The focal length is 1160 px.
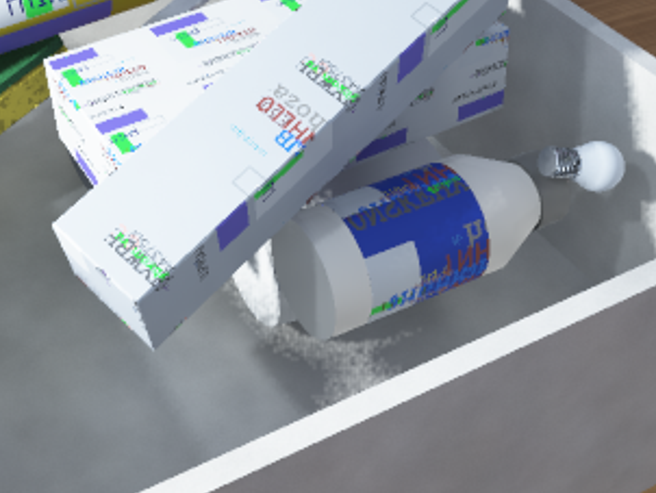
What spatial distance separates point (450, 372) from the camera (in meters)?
0.34

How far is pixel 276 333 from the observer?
50.3cm

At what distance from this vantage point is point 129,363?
1.605 feet

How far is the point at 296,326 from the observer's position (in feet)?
1.66

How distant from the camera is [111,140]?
0.42 m

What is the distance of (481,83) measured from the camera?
48.1cm

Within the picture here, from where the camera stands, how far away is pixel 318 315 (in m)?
0.42

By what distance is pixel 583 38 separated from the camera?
472 mm
